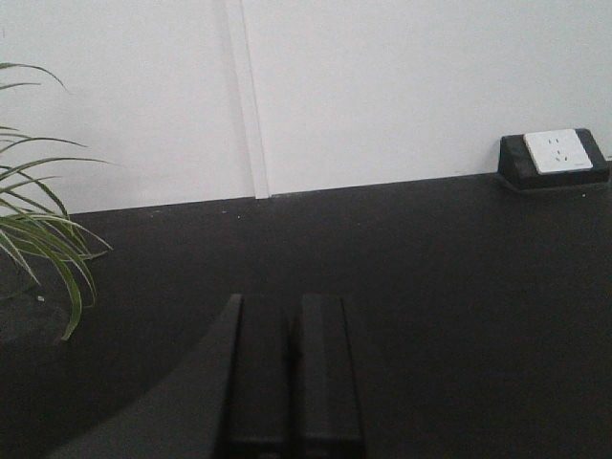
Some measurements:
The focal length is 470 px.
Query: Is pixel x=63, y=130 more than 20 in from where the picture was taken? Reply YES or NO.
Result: YES.
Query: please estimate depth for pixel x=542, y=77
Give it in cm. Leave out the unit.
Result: 78.9
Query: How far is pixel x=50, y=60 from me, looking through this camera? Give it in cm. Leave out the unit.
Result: 77.0
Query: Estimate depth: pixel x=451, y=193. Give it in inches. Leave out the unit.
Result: 30.4
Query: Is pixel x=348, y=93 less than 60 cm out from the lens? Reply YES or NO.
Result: NO.
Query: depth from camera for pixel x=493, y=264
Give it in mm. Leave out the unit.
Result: 562
